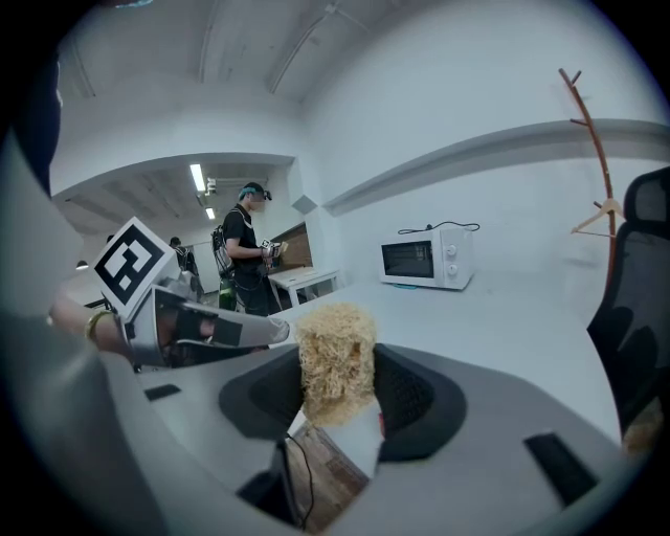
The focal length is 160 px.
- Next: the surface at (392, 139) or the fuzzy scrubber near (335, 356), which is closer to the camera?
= fuzzy scrubber near (335, 356)
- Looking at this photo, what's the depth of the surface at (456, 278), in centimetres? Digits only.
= 53.0
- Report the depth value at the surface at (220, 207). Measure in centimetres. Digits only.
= 425.4
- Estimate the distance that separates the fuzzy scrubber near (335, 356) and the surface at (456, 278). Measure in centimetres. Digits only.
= 63.2
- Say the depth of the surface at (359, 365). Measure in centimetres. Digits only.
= 9.5
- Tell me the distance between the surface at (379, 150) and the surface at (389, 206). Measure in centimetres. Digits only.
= 45.0
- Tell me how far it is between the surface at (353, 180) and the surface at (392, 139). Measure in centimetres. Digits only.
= 47.2
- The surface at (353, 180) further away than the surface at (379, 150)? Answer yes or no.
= Yes
